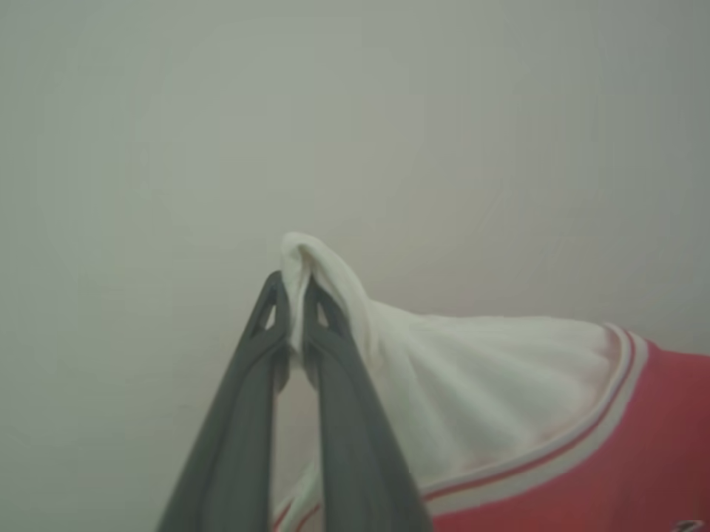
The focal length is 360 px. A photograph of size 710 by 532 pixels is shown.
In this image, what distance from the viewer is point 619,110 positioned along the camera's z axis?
0.405 m

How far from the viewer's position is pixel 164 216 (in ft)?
1.068

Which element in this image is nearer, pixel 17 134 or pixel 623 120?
pixel 17 134

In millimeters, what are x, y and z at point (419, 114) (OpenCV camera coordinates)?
(64, -152, 366)

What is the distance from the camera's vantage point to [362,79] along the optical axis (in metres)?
0.344

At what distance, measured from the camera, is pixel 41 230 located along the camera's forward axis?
0.291m

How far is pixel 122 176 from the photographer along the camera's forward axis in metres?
0.303

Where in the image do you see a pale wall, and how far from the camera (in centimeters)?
(62,148), 28.2 centimeters

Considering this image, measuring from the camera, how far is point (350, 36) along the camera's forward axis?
0.332m

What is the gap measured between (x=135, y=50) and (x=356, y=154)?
0.217 meters

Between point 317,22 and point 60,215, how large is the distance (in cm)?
29.2

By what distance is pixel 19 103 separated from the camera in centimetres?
26.5

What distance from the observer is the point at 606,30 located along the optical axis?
1.239 feet

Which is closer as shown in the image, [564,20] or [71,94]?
[71,94]

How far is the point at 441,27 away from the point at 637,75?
8.68 inches

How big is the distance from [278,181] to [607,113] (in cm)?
35.7

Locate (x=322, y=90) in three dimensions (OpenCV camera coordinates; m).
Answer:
(-0.030, -0.166, 0.335)

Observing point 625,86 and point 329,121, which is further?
point 625,86
